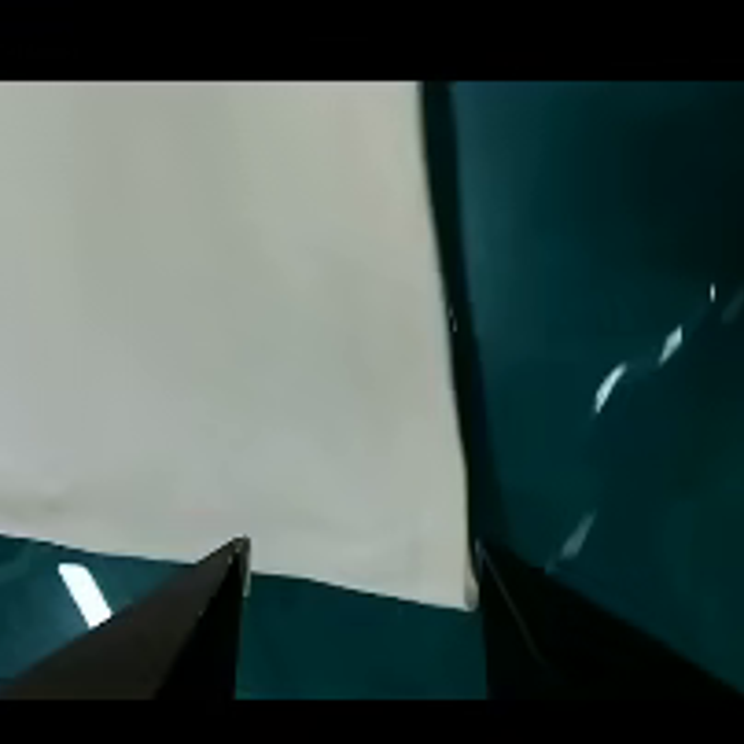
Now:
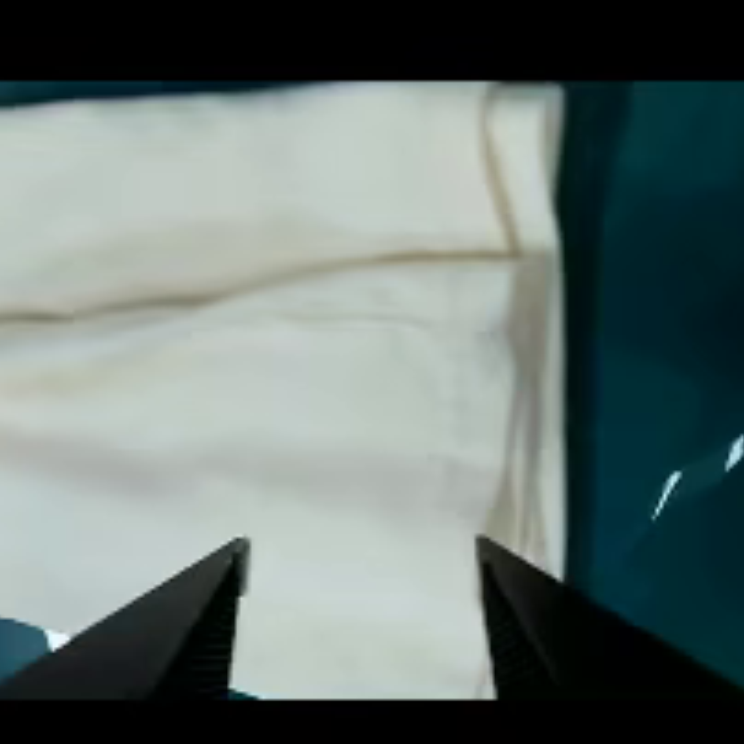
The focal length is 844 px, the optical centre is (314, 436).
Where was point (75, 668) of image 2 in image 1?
on the gripper
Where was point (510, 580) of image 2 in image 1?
on the gripper
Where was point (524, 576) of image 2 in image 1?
on the gripper
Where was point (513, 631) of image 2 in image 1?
on the gripper
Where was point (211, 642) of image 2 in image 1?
on the gripper
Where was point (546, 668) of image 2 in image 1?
on the gripper
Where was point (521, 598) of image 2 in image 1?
on the gripper
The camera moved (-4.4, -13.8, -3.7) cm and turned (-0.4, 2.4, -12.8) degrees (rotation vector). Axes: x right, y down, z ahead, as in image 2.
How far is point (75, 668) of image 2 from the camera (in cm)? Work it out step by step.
In image 1: it moves with the camera, so can't triangulate
Estimated depth ≈ 11.0 cm
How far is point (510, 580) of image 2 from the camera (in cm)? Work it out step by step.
In image 1: it moves with the camera, so can't triangulate
Estimated depth ≈ 15.4 cm
